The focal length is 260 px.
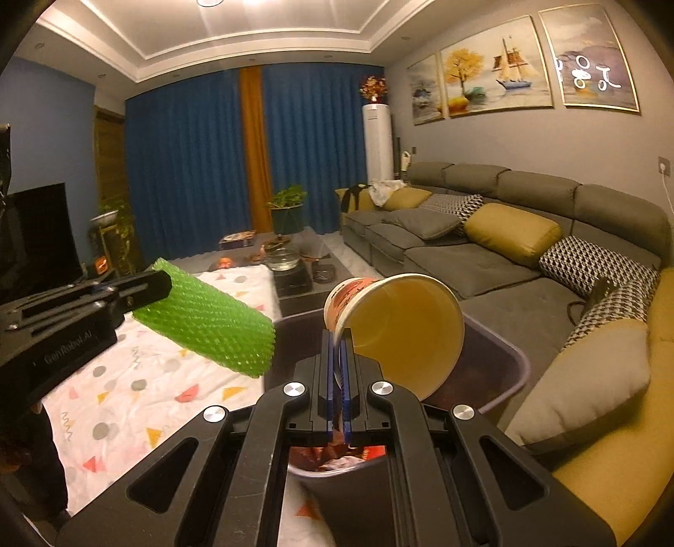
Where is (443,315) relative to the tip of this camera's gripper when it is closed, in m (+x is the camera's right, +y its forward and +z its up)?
(0.062, 0.013, 0.013)

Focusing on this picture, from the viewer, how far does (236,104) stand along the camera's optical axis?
2.569 metres

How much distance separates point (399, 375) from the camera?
153 mm

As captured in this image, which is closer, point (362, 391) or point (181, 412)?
point (362, 391)

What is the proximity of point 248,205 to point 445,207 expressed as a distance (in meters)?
2.339

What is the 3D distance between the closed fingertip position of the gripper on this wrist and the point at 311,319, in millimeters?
211

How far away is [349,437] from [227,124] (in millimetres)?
3481

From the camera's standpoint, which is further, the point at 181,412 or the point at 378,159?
the point at 378,159

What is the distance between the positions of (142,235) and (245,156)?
1754mm

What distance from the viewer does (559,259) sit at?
0.883 meters

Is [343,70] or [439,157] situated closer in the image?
[439,157]

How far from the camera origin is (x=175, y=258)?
3.011 m

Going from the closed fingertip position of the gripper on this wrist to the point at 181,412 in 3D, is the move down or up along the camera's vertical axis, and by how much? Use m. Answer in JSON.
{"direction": "down", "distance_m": 0.123}

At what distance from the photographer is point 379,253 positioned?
6.423 feet

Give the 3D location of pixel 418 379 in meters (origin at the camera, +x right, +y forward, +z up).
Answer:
(0.051, 0.146, -0.064)

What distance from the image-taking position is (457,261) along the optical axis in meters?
1.259

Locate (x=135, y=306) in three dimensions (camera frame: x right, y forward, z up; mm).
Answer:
(-104, 106, -16)

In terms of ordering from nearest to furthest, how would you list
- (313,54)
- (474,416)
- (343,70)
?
(474,416)
(313,54)
(343,70)

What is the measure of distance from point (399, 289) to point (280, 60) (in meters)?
3.618

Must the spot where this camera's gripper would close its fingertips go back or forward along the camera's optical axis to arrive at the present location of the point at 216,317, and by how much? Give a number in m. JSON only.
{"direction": "forward", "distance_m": 0.021}

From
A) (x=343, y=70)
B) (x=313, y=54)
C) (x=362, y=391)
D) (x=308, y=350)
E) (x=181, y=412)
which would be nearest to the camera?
(x=362, y=391)

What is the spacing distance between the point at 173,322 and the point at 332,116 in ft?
11.506

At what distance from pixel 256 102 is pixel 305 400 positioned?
3.521 meters

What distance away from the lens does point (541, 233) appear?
1.043m

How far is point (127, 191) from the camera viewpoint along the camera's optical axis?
2492 mm

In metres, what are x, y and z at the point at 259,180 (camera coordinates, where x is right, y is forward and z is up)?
(-0.950, 3.014, 1.189)

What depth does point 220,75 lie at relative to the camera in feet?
7.689
